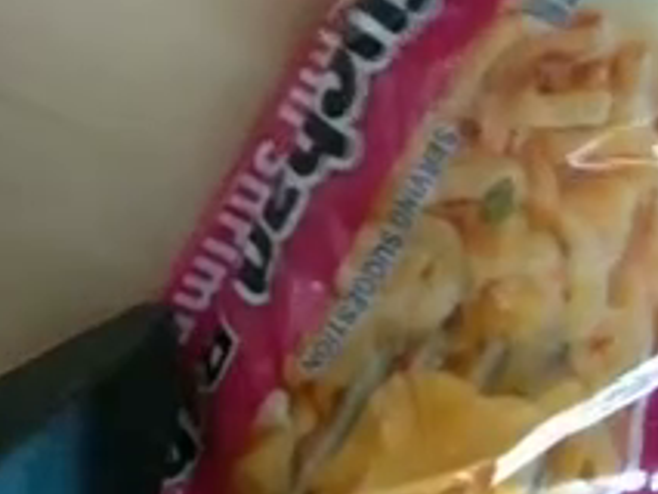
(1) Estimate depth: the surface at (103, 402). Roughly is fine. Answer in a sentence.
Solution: The distance between the lens and the surface at (103, 402) is 4 inches.
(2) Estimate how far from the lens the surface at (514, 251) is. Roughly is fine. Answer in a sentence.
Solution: As far as I can tell, the surface at (514, 251) is 4 inches from the camera.
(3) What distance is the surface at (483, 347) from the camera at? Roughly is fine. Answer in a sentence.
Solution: The image puts the surface at (483, 347) at a depth of 4 inches.
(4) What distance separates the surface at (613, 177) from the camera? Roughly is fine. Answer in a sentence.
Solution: In this image, the depth of the surface at (613, 177) is roughly 4 inches.
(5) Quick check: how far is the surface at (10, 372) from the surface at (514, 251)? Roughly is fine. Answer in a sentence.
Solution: The 3D distance between the surface at (10, 372) and the surface at (514, 251) comes to 2 inches.
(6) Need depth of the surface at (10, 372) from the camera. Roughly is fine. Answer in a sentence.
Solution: The scene depth at the surface at (10, 372) is 4 inches.
